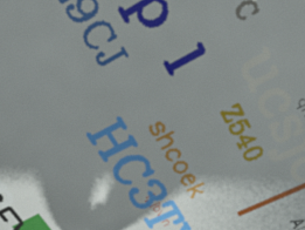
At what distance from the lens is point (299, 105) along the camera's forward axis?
0.345 ft

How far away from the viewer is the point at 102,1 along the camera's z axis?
0.318 feet

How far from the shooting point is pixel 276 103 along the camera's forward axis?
0.346ft

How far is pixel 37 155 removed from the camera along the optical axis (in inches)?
4.42

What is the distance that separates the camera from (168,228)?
0.120 meters

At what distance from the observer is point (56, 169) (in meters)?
0.114
